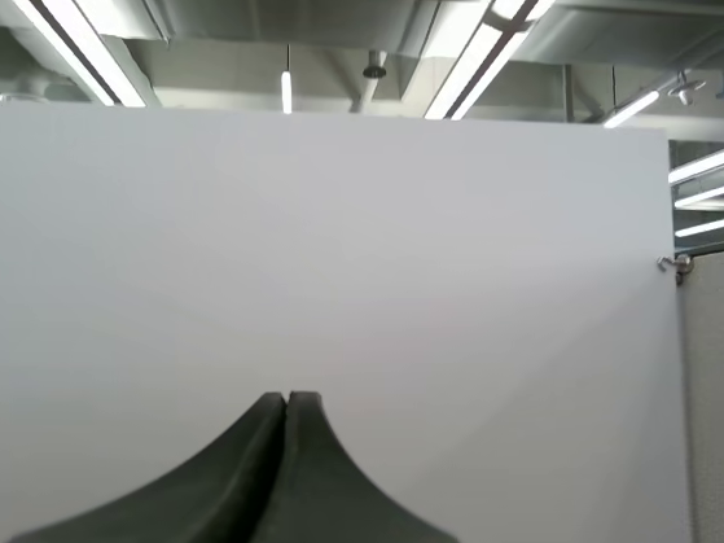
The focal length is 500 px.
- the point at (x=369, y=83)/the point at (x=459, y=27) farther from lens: The point at (x=369, y=83).
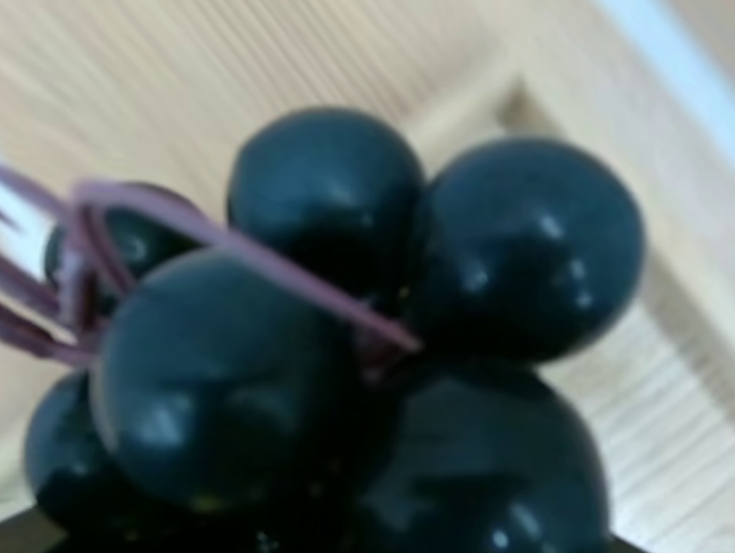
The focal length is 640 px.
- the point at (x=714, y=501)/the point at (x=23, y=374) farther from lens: The point at (x=23, y=374).
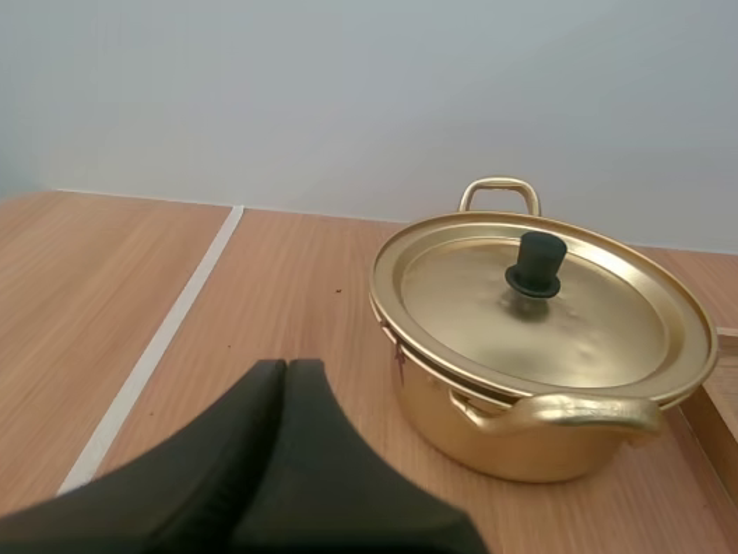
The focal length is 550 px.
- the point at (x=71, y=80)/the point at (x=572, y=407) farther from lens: The point at (x=71, y=80).
